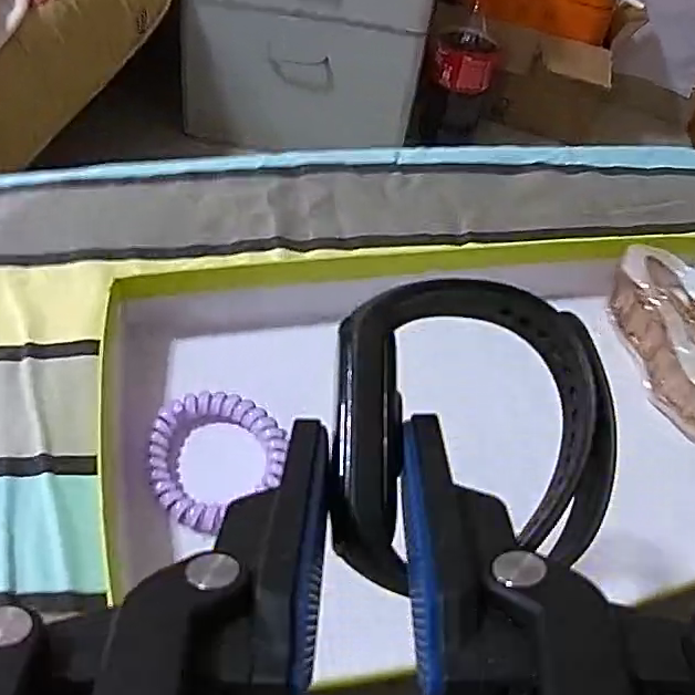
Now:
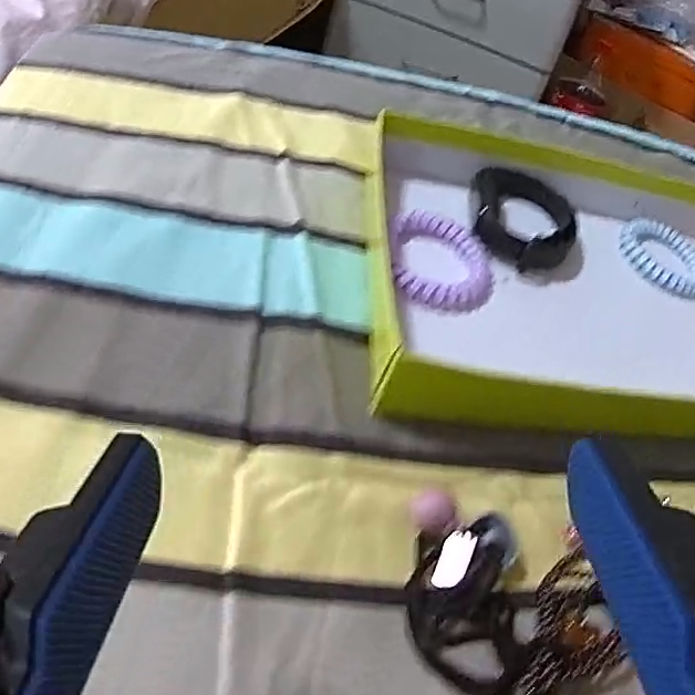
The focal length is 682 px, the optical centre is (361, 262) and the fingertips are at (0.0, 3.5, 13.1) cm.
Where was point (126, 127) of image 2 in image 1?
out of view
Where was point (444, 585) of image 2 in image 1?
out of view
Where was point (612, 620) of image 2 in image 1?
out of view
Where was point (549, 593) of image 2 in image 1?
out of view
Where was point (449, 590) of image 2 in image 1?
out of view
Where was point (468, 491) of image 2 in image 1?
out of view
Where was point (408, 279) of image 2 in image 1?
[186, 503]
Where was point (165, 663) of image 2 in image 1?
out of view
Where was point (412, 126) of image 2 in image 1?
[155, 280]
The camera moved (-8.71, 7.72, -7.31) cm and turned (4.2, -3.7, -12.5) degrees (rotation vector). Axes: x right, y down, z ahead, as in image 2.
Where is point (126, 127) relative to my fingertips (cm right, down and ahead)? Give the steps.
Same point in image 1: out of view, so can't triangulate
Depth ≈ 31.9 cm
Right of the camera ≈ -11.6 cm
Down from the camera ≈ -6.7 cm
From the fingertips = (right, down, depth) - fingertips = (-11.6, -6.7, 31.9) - (0.0, 3.5, 13.1) = (-11.6, -10.2, 18.8) cm
Between the fingers? no
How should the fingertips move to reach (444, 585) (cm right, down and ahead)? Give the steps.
Same point in image 1: out of view, so can't triangulate
Depth ≈ 18.9 cm
Right of the camera ≈ 2.5 cm
Down from the camera ≈ 9.8 cm
From the fingertips = (right, down, depth) - fingertips = (2.5, 9.8, 18.9) - (0.0, 3.5, 13.1) = (2.5, 6.3, 5.8) cm
Between the fingers? no
